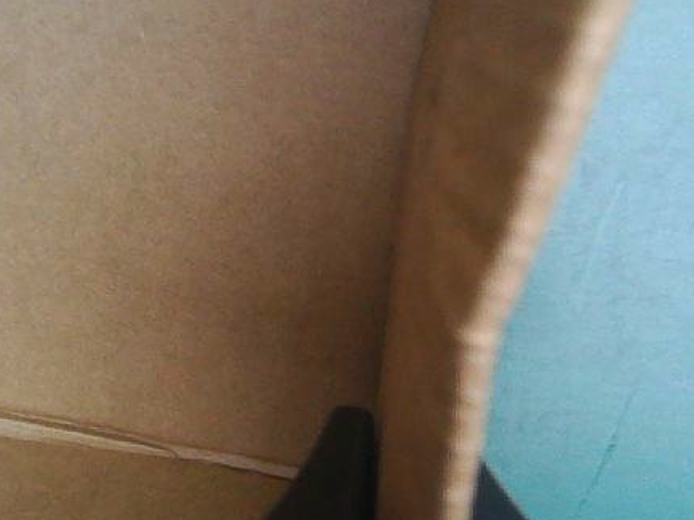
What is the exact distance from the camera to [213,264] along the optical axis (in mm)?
191

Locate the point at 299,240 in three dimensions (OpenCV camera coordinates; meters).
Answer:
(-0.011, -0.005, 0.190)

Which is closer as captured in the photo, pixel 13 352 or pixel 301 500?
pixel 301 500

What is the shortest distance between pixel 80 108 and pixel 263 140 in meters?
0.041

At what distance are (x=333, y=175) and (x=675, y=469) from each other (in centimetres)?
11.6

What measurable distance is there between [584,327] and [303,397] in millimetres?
73

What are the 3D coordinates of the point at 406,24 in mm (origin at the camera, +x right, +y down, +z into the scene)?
(14, -53, 179)

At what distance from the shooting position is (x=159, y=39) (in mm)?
179

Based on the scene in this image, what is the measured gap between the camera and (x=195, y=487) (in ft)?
0.634

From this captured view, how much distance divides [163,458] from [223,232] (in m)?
0.057

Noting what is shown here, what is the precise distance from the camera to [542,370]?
0.651 feet

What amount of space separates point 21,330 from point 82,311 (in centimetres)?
1.5

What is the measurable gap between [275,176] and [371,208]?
0.024 metres

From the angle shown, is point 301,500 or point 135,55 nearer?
point 301,500

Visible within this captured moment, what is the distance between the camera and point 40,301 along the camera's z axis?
192mm

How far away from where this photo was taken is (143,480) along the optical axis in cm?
19.3

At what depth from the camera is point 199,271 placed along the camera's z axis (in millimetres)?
191

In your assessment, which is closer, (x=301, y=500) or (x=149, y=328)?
(x=301, y=500)

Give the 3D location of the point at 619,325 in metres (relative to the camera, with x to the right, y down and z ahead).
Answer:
(0.069, 0.017, 0.196)

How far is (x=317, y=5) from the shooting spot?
17.8 centimetres

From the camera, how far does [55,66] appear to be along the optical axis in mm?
180
